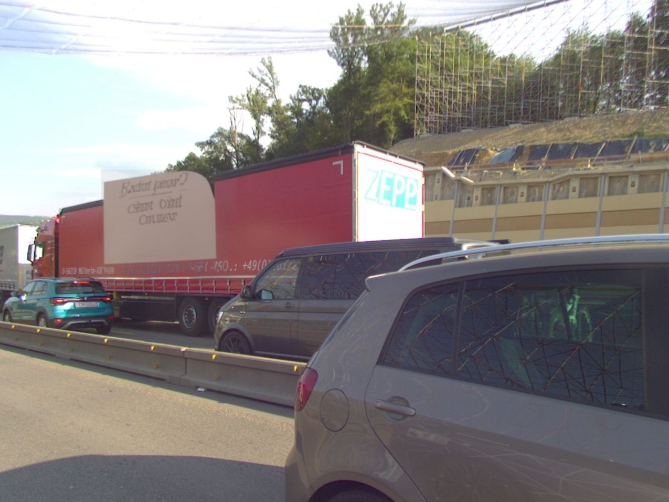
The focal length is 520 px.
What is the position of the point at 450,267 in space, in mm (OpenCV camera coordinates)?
(466, 63, 2104)

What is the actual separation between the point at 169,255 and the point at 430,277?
12932mm

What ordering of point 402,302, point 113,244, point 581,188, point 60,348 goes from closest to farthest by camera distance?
point 402,302
point 60,348
point 113,244
point 581,188

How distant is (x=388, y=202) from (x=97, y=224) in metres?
10.7

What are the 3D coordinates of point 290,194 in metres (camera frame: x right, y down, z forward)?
(-0.95, -1.16, 11.18)

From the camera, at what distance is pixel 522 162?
6556cm

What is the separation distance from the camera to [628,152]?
57039mm

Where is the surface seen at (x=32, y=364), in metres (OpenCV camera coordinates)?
(-5.50, 2.01, 9.32)

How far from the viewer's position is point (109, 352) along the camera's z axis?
8.70 metres

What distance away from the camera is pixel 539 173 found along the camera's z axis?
5521 cm

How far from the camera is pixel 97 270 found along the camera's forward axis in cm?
1669

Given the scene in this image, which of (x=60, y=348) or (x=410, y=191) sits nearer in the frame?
(x=60, y=348)

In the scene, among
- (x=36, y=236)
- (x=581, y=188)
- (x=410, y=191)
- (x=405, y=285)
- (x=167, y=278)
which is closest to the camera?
(x=405, y=285)

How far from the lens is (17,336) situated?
11559 millimetres

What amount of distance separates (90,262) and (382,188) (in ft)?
36.9

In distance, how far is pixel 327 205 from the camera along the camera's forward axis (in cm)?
1047

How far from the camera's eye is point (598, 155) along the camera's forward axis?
59.1 metres

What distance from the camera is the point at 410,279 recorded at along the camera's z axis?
224 centimetres

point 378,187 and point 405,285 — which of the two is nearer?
point 405,285

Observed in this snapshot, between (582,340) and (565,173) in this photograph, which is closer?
(582,340)

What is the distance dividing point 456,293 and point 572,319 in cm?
73

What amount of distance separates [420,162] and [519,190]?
46.3 m

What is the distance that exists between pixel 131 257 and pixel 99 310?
254 centimetres
